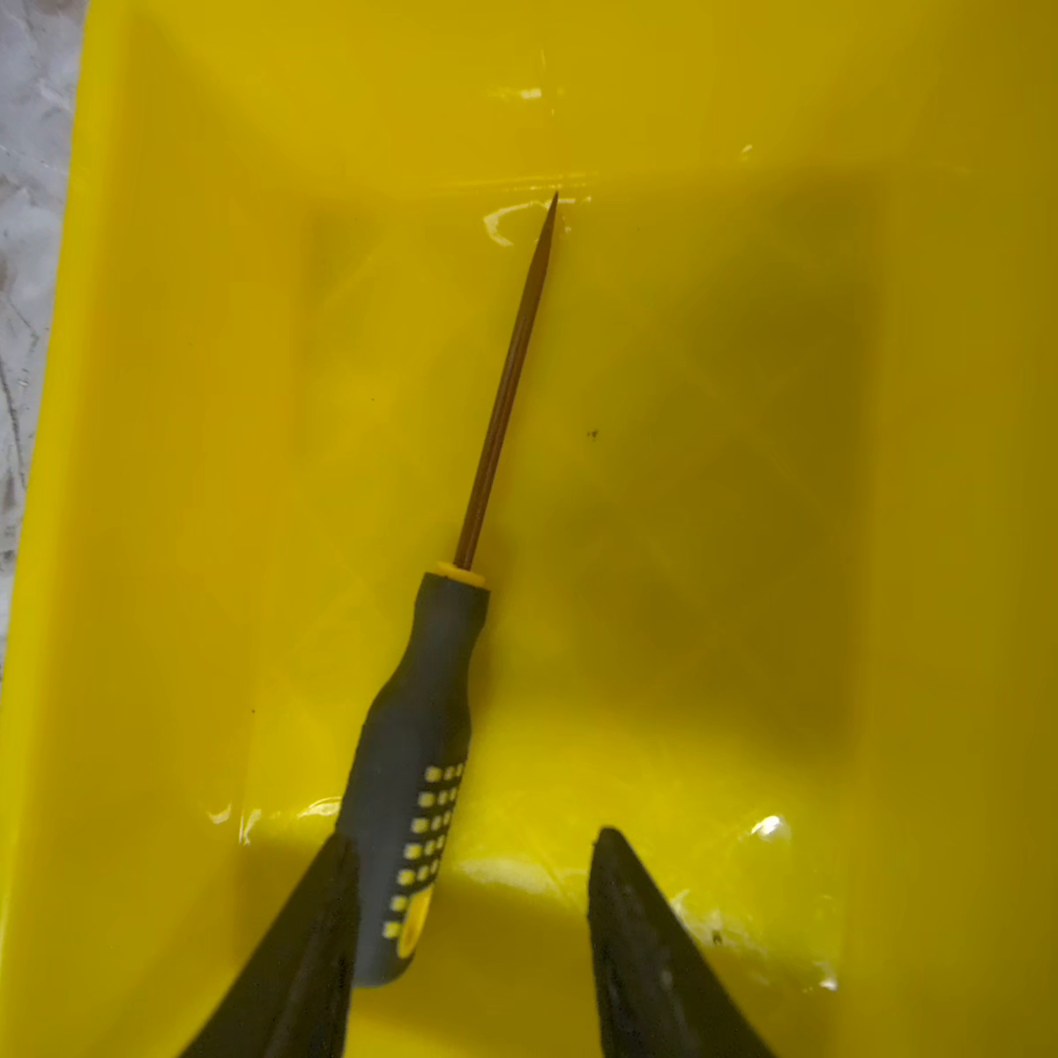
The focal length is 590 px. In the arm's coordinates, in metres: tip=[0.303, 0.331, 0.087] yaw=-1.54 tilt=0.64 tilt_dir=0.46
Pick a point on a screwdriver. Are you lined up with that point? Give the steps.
Screwdriver: pixel (413, 743)
Spot straight below the gripper: (551, 762)
Offset right in the picture ≈ -0.029 m
Offset up in the picture ≈ 0.008 m
Picture right, in the arm's axes = (cos(yaw), sin(yaw)) = (cos(-1.54), sin(-1.54)) = (0.031, -1.000)
Picture up, in the arm's axes = (-sin(yaw), cos(yaw)) = (1.000, 0.031)
Move = offset right * picture right + offset up * picture up = -0.029 * (0.031, -1.000) + 0.008 * (1.000, 0.031) = (0.007, 0.029) m
Target = tip + move = (0.303, 0.331) + (0.007, 0.029) = (0.310, 0.360) m
Distance to move = sqrt(0.007^2 + 0.029^2) = 0.030 m
Lined up (within 0.02 m)? 0.030 >= 0.02, so no
